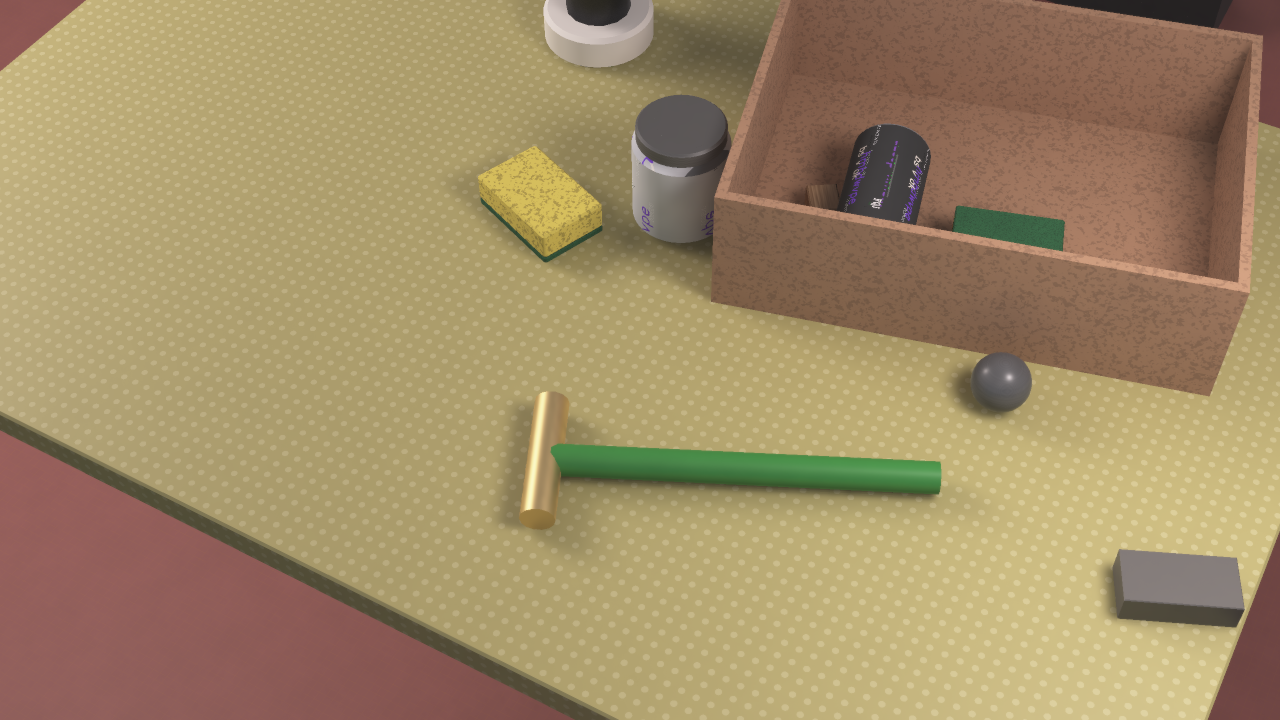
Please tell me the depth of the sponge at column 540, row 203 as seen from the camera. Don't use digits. Five feet
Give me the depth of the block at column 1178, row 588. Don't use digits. Four feet
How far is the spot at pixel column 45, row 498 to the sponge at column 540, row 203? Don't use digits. Four feet
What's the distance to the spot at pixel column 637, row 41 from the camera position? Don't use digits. Five feet
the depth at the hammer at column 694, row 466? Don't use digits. Four feet
